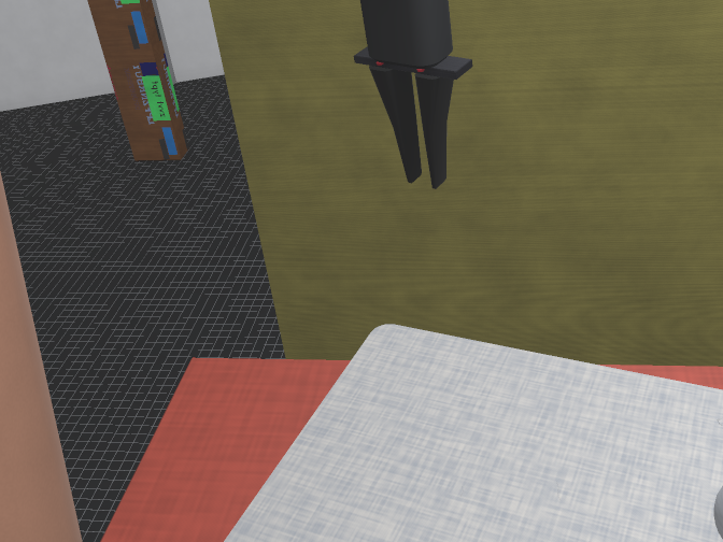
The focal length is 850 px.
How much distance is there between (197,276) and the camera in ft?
6.93

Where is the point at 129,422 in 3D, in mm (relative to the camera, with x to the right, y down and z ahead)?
(-460, 301, 1704)

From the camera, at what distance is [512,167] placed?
86.0 centimetres

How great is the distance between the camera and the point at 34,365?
227 mm

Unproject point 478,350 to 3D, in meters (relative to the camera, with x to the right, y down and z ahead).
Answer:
(0.098, 0.066, 0.706)

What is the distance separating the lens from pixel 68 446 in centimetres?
166.6

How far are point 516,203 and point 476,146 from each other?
78 mm

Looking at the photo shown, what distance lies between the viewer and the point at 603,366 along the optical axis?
672mm

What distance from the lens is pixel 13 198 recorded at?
2.59 metres

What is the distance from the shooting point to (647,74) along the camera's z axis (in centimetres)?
78.2

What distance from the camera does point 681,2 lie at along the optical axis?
74.0 cm

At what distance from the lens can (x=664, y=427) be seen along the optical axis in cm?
61.0

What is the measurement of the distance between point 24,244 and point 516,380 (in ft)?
6.49

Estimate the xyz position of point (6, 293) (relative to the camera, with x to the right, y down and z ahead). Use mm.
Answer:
(-86, 5, 209)
